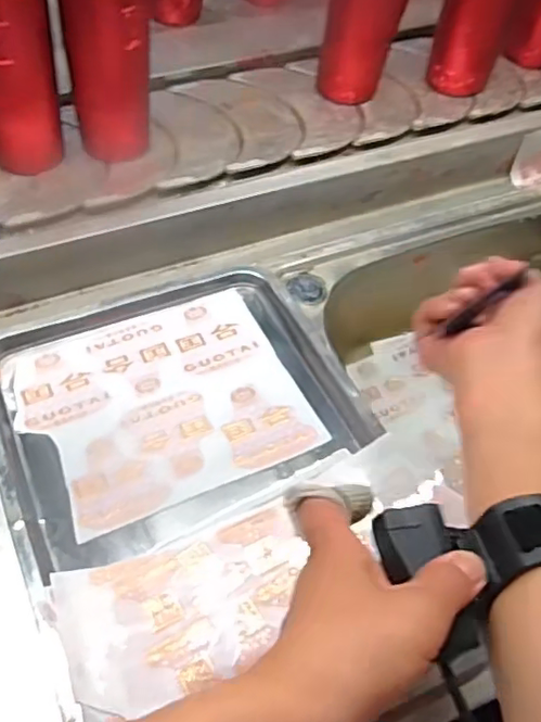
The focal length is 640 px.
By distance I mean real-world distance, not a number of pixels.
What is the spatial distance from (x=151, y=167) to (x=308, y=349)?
27.0 cm

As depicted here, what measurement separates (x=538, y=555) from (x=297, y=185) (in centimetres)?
47.1

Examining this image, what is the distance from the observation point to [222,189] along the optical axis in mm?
663

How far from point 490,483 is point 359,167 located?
0.463 metres

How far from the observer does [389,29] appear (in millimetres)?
723

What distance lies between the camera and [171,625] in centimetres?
40.4

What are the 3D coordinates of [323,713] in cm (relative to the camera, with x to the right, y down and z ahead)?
(1.9, 12.9, 23.0)

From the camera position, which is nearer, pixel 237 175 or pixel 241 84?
pixel 237 175

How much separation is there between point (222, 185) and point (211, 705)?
0.541 meters

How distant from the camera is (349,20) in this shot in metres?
0.711

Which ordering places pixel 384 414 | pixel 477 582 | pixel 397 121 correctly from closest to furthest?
pixel 477 582, pixel 384 414, pixel 397 121

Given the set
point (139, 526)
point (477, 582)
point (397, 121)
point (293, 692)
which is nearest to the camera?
point (293, 692)

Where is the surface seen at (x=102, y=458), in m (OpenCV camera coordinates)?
(-0.132, 0.076, 0.485)

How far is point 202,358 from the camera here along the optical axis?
0.553 meters

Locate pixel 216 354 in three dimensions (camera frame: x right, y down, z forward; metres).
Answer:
(-0.049, -0.005, 0.559)

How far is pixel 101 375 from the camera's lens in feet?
1.740

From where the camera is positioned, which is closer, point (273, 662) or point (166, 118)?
point (273, 662)

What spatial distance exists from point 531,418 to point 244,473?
0.704ft

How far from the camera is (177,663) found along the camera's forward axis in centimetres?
38.9

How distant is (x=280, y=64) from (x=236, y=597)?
656 millimetres

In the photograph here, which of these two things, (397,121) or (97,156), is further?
(397,121)

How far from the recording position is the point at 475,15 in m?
0.766

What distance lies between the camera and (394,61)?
84.9cm
